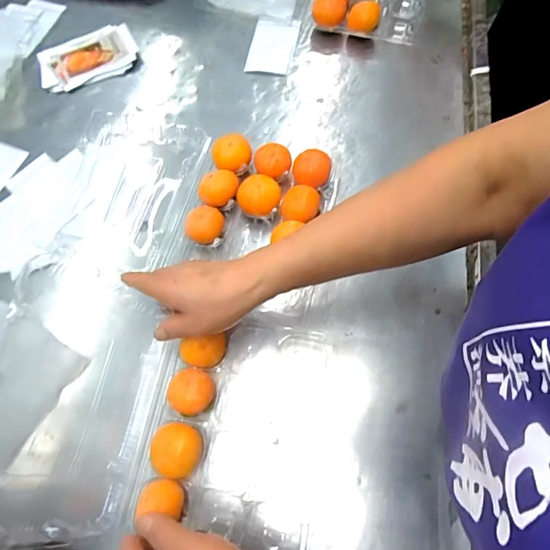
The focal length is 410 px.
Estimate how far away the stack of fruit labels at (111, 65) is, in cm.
63.7
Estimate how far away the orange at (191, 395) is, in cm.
42.8
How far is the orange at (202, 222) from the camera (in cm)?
50.0
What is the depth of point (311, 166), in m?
0.50
